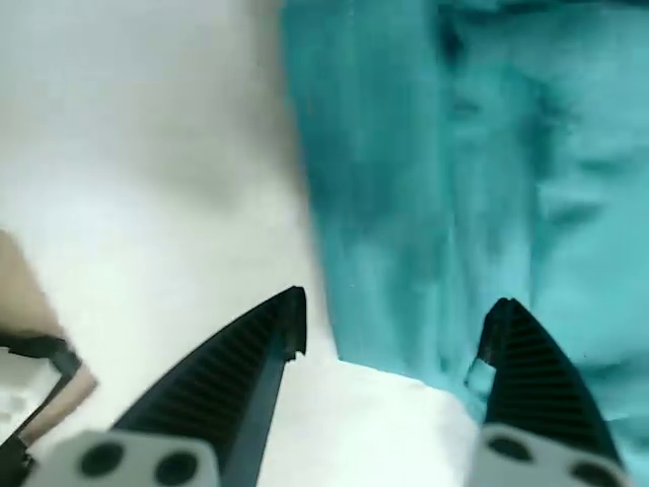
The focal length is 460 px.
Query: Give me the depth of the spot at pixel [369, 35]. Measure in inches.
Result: ~4.5 in
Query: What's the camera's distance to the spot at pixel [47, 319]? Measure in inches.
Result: ~6.4 in
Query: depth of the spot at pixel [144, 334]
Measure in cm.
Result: ~16.5 cm
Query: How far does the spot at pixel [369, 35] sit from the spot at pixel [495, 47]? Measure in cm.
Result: ~3.2 cm
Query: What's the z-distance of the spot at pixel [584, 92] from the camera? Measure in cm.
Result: ~11.9 cm
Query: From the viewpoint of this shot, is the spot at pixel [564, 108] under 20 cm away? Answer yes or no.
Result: yes
